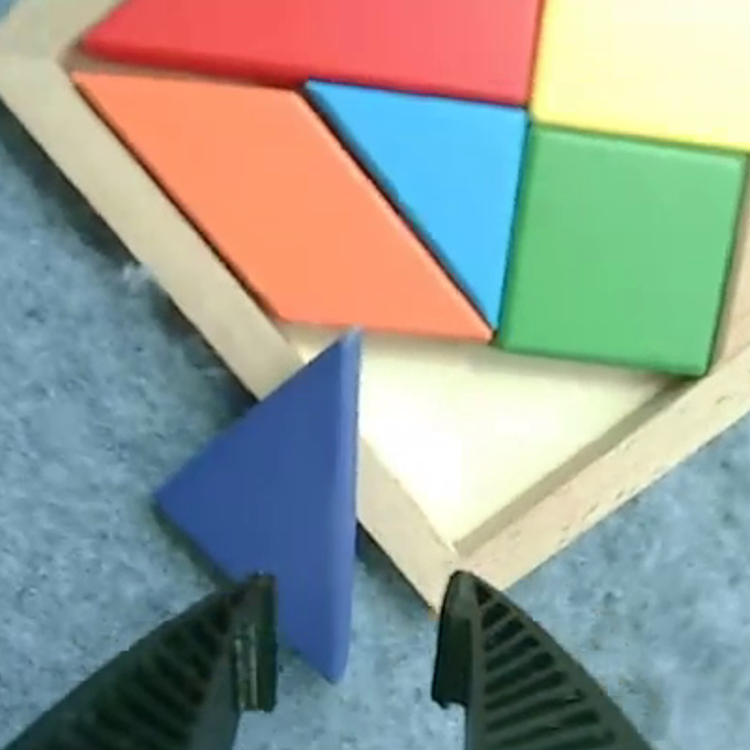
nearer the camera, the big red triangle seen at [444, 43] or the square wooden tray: big red triangle
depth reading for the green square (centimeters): 13.3
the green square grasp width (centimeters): 3.4
